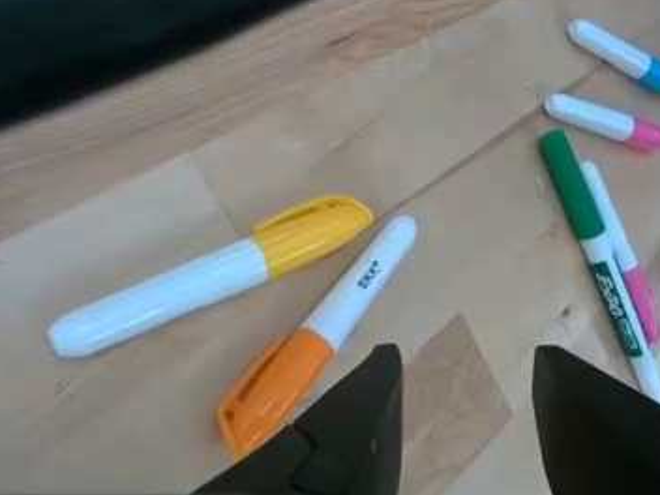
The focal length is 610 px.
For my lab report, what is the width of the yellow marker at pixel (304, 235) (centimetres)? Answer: 1.2 centimetres
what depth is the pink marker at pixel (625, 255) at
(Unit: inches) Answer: 10.3 inches
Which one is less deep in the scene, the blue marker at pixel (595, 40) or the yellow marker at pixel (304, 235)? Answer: The yellow marker
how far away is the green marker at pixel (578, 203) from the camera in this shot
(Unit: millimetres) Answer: 250 millimetres
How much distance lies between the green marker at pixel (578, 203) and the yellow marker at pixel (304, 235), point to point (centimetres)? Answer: 12.9 centimetres
